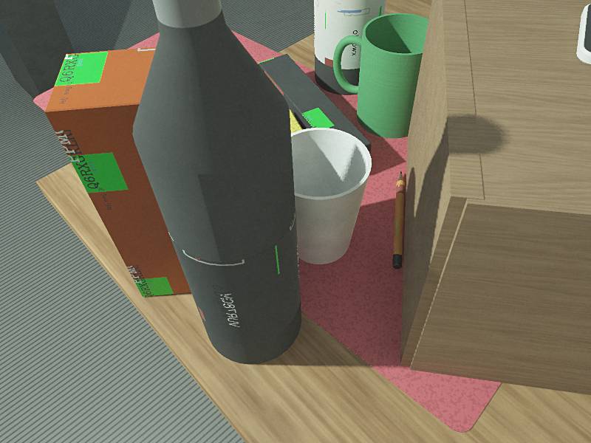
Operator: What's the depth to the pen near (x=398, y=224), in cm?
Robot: Approximately 51 cm
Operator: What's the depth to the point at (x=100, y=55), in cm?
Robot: Approximately 34 cm
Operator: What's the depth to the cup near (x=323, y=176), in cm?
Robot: Approximately 49 cm
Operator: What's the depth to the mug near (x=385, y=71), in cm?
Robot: Approximately 54 cm
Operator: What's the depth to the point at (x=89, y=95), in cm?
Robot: Approximately 32 cm
